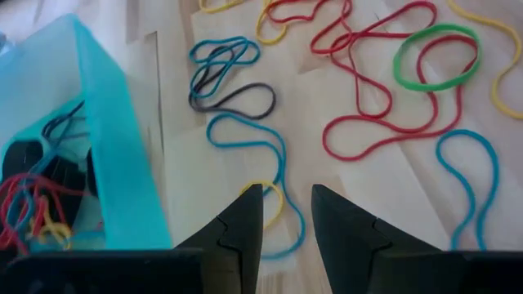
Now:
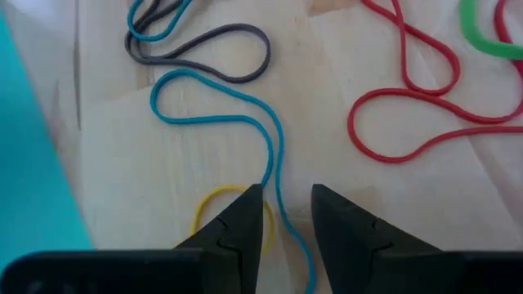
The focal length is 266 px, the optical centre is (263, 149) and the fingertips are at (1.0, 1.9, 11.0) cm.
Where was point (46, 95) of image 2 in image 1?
[144, 134]
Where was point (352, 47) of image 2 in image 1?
[326, 91]
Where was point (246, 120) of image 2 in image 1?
[262, 141]
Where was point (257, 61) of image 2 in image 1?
[267, 105]
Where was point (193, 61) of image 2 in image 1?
[229, 108]
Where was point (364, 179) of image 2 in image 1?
[333, 171]
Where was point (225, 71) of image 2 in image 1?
[248, 112]
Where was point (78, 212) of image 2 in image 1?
[164, 205]
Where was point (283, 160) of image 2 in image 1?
[286, 163]
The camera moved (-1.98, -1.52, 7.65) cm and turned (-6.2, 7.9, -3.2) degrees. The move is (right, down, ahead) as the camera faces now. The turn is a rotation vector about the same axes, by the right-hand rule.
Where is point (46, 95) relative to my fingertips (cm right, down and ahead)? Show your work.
In image 1: (144, 134)
Lens distortion: small
Corrected for the turn = (144, 134) rotated by (6.2, -7.9, 3.2) degrees = (97, 94)
Shift in x = 97 − 46 = 51 px
Pixels from centre = 97 − 263 = -166 px
Depth = (focal length × move right − pixels from centre × move ahead) ÷ shift = (266 × (-1.98) − (-166) × 7.65) ÷ 51 = (-526.68 − (-1269.9)) ÷ 51 = 743.22 ÷ 51 = 14.6 cm
Right of the camera ≈ -12.1 cm
Down from the camera ≈ -3.0 cm
Offset = (right, down, depth) − fingertips = (-12.1, -3.0, 14.6) − (1.0, 1.9, 11.0) = (-13.1, -4.9, 3.6) cm
Would closing now pinch that exact spot? no
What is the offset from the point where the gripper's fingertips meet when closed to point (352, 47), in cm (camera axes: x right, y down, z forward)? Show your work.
In image 1: (326, 91)
Lens distortion: small
Corrected for the turn = (326, 91) rotated by (6.2, -7.9, 3.2) degrees = (293, 64)
Shift in x = 293 − 352 = -59 px
Pixels from centre = 293 − 263 = 30 px
Depth = (focal length × move right − pixels from centre × move ahead) ÷ shift = (266 × (-1.98) − 30 × 7.65) ÷ (-59) = (-526.68 − 229.5) ÷ (-59) = -756.18 ÷ (-59) = 12.8 cm
Right of the camera = (x − centre x) × depth ÷ focal length = (352 − 263) × 12.8 ÷ 266 = 4.3 cm
Down from the camera = (y − centre y) × depth ÷ focal length = (47 − 149) × 12.8 ÷ 266 = -4.9 cm
Offset = (right, down, depth) − fingertips = (4.3, -4.9, 12.8) − (1.0, 1.9, 11.0) = (3.3, -6.8, 1.8) cm
Would closing now pinch that exact spot? no
